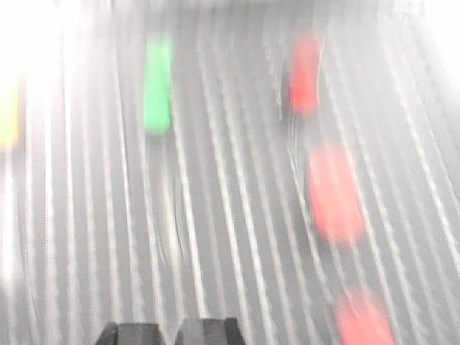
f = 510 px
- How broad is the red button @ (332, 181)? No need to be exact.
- 4 centimeters
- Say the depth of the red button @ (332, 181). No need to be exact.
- 42 centimeters
